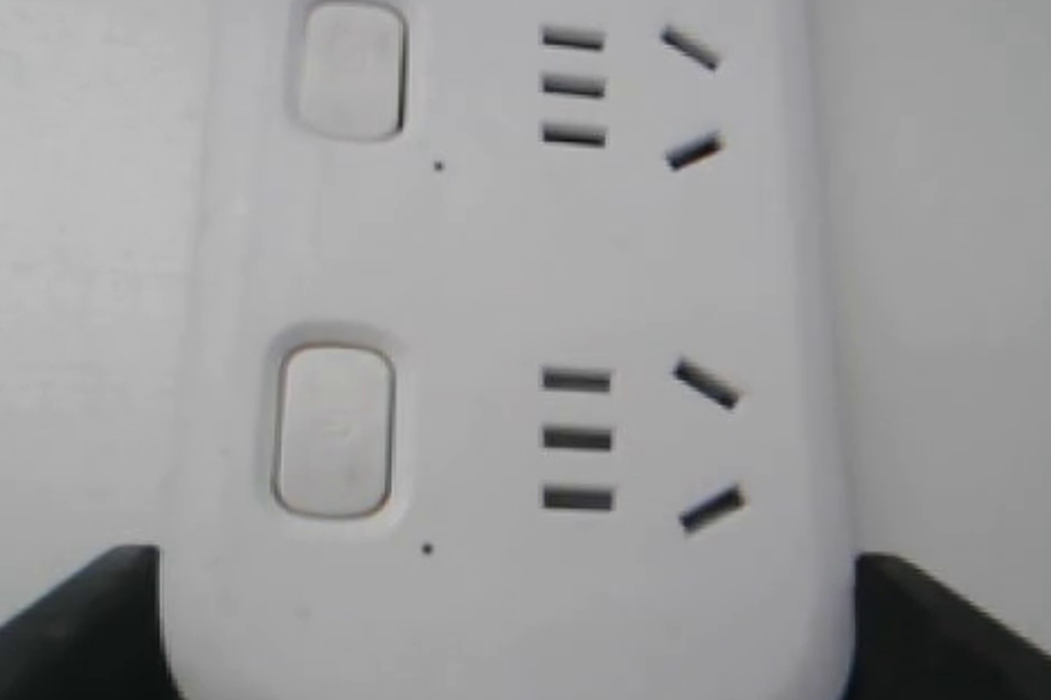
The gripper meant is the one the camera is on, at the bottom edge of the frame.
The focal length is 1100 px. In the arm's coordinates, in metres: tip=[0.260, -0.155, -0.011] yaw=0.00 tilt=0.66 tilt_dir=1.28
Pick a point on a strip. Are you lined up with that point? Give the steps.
Strip: at (502, 644)
Where the gripper would land if it went straight down: (513, 684)
Offset right in the picture ≈ -0.007 m
Offset up in the picture ≈ 0.003 m
Picture right, in the arm's axes = (cos(yaw), sin(yaw)) = (cos(0.00), sin(0.00)) = (1.000, 0.000)
Picture up, in the arm's axes = (-sin(yaw), cos(yaw)) = (0.000, 1.000)
Move = offset right × picture right + offset up × picture up = -0.007 × (1.000, 0.000) + 0.003 × (0.000, 1.000) = (-0.007, 0.003) m
Goal = tip + move = (0.260, -0.155) + (-0.007, 0.003) = (0.253, -0.152) m
Length of the move = √((-0.007)² + 0.003²) = 0.008 m
Lined up (within 0.02 m)? 0.008 < 0.02, so yes
